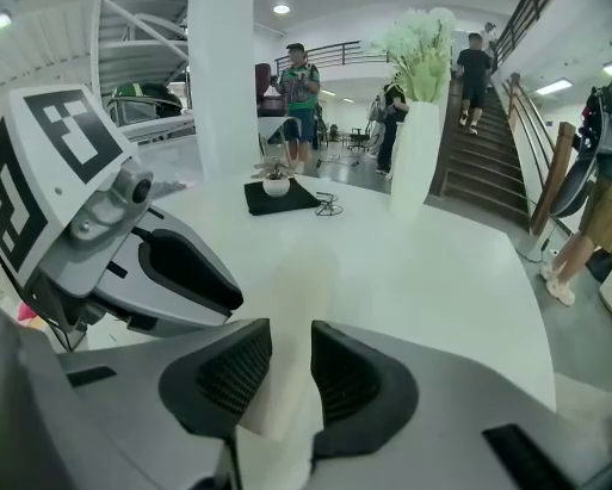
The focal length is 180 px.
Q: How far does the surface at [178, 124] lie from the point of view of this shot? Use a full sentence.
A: The range from the camera to the surface at [178, 124] is 73.2 cm.
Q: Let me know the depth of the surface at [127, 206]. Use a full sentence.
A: The image puts the surface at [127, 206] at a depth of 8.2 cm.
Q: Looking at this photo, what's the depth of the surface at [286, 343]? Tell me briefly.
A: The surface at [286, 343] is at a depth of 15.0 cm.
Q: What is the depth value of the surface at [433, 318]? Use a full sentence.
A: The distance between the lens and the surface at [433, 318] is 16.6 cm.
